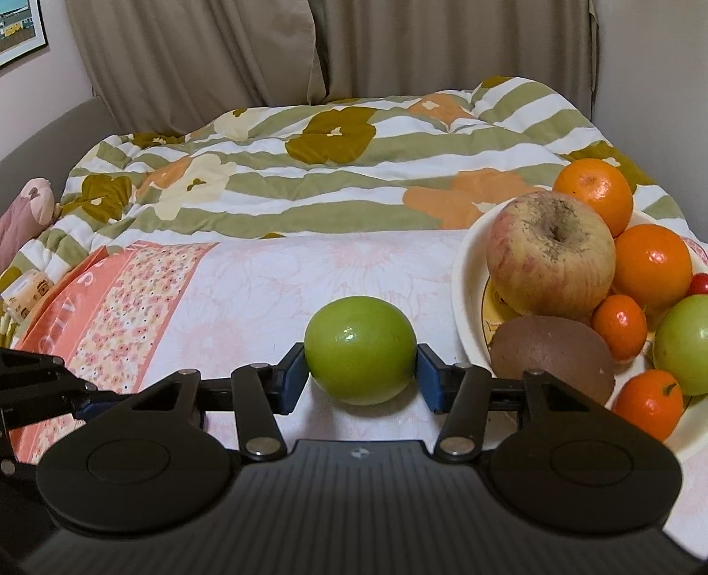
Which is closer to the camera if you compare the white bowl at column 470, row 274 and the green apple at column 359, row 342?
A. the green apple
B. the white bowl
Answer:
A
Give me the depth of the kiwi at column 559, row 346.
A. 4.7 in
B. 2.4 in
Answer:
A
